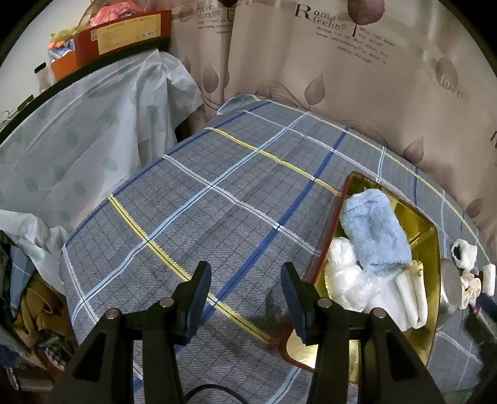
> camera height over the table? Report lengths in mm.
The camera is at 184 mm.
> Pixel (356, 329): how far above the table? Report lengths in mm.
It's 108 mm up.
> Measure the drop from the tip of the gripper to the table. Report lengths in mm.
I'd estimate 58 mm.
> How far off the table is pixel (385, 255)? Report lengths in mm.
Its height is 55 mm.
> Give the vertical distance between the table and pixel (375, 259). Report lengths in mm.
It's 50 mm up.
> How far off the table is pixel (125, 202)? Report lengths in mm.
It's 0 mm up.
